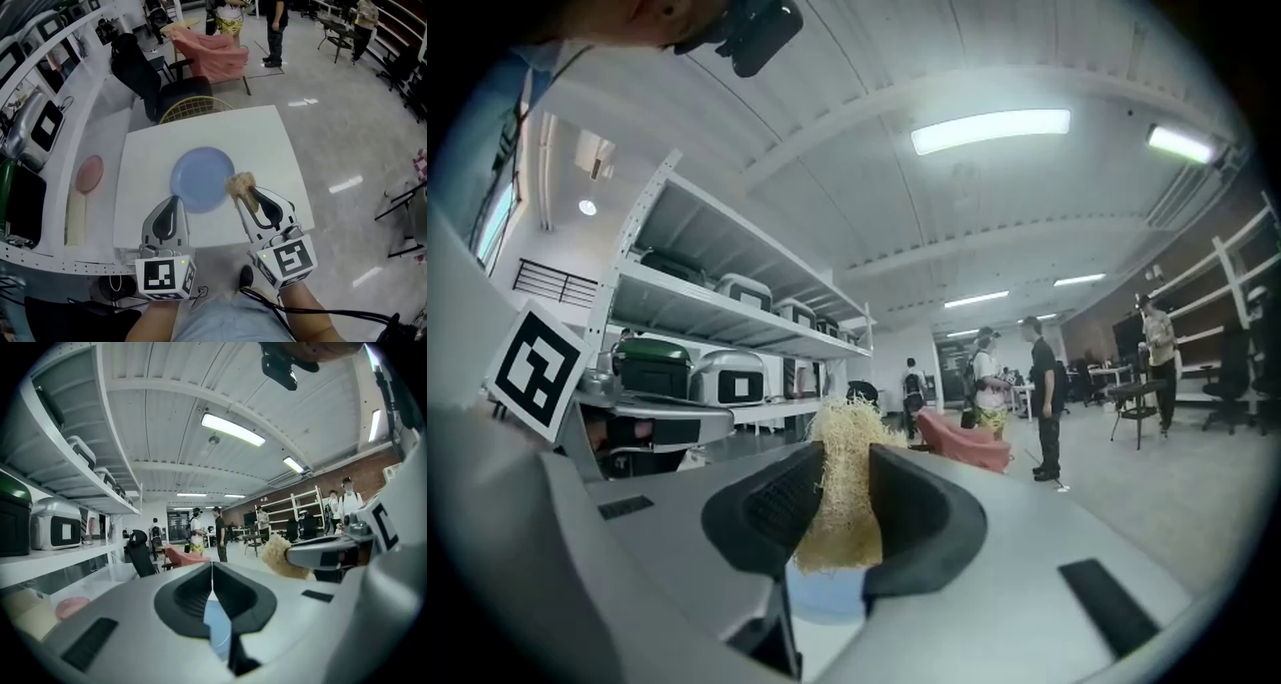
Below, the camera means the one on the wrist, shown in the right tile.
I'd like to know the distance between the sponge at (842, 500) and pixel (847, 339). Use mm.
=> Approximately 1750 mm.
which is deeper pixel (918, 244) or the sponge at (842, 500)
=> That would be pixel (918, 244).
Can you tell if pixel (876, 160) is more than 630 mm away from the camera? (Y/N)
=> Y
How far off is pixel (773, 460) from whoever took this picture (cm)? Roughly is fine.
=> Pixel (773, 460) sits about 8 cm away.
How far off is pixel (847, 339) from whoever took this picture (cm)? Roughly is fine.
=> Around 184 cm.
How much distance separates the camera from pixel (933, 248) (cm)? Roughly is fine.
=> 245 cm, roughly.
